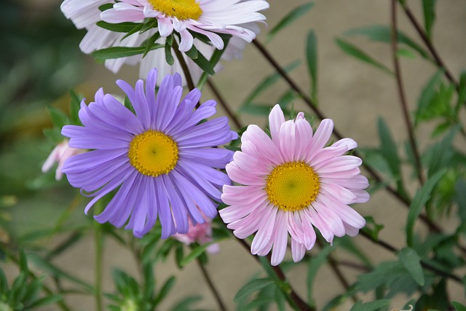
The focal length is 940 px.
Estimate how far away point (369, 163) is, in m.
0.479
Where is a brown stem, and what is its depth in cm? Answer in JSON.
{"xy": [336, 131], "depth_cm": 45.6}
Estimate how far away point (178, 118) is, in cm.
33.9
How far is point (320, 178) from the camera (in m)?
0.339
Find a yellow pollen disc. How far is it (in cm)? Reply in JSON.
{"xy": [293, 186], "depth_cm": 34.2}
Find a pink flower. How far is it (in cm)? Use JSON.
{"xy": [293, 186], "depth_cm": 34.2}
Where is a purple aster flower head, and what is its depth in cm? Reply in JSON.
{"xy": [151, 156], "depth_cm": 34.6}
